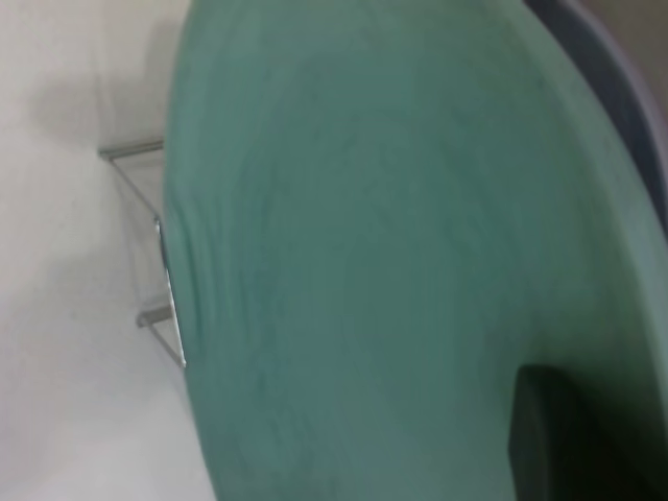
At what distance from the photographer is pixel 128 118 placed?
30.7 centimetres

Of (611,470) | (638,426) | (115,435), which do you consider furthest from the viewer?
(115,435)

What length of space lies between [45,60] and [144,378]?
16.4 centimetres

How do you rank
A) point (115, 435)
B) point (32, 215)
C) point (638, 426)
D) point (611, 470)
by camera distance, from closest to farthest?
point (611, 470) → point (638, 426) → point (32, 215) → point (115, 435)

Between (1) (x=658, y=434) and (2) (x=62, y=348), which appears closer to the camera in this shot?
(1) (x=658, y=434)

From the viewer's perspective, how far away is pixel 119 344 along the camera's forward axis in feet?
1.079

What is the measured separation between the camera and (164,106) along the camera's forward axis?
0.313 metres

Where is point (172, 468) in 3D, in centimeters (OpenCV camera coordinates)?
(-8.7, 11.8, 35.6)

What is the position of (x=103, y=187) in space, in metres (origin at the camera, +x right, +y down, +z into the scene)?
(-0.109, -0.033, 0.310)

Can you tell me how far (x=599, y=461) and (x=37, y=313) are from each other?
282 millimetres

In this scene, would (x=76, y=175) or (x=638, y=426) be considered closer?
(x=638, y=426)

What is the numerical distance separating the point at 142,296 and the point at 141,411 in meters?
0.064

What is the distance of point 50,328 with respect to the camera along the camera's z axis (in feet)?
1.027

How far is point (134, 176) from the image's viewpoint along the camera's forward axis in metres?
0.314

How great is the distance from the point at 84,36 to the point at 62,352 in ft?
0.498

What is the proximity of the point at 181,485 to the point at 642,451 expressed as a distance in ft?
0.985

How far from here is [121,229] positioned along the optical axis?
0.317 metres

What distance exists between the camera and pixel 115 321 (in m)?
0.325

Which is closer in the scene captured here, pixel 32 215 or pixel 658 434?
pixel 658 434

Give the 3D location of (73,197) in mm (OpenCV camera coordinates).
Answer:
(-121, -28, 305)

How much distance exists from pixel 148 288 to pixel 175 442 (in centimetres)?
9.0

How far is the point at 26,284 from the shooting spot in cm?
30.4

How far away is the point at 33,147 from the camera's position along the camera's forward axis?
29.3 centimetres
